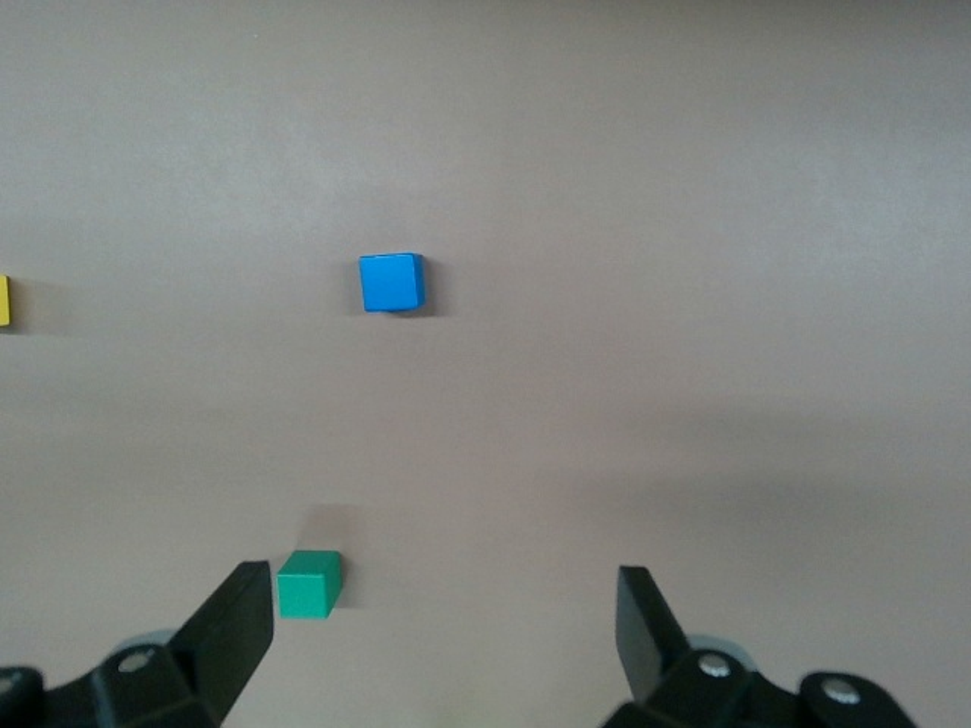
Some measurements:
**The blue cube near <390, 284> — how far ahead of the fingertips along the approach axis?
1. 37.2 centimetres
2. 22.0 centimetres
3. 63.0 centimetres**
1. 37.2 centimetres

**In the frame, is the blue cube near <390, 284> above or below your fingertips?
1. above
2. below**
1. above

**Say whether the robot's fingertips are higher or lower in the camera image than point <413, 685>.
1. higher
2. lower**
1. higher

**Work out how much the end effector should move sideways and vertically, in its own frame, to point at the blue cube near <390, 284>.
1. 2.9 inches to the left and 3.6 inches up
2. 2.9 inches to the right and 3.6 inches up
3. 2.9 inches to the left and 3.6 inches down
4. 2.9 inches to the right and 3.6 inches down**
1. 2.9 inches to the left and 3.6 inches up

